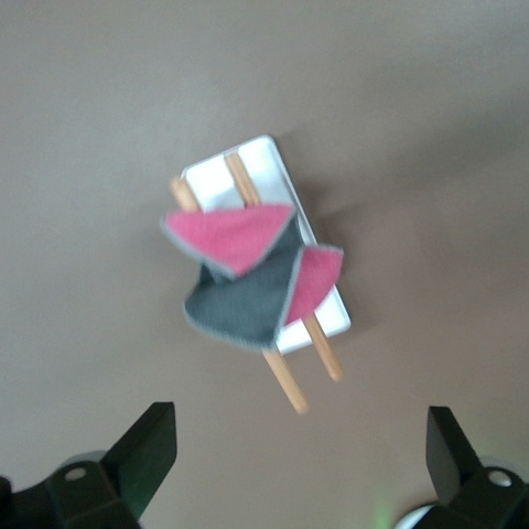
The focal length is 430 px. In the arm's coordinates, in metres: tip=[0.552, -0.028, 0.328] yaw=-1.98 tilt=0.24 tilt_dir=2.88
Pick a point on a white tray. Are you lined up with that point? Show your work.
White tray: at (211, 182)
Going straight down, the gripper lands at: (307, 251)
Error right in the picture ≈ -0.100 m
Error up in the picture ≈ 0.056 m
Picture right, in the arm's axes = (cos(yaw), sin(yaw)) = (cos(-1.98), sin(-1.98)) = (-0.398, -0.917)
Picture up, in the arm's axes = (-sin(yaw), cos(yaw)) = (0.917, -0.398)
Move = error right * picture right + error up * picture up = -0.100 * (-0.398, -0.917) + 0.056 * (0.917, -0.398) = (0.091, 0.069) m
Goal = tip + move = (0.552, -0.028) + (0.091, 0.069) = (0.643, 0.041) m
Distance to move = sqrt(0.091^2 + 0.069^2) = 0.114 m
Lined up (within 0.02 m)? 0.114 >= 0.02, so no
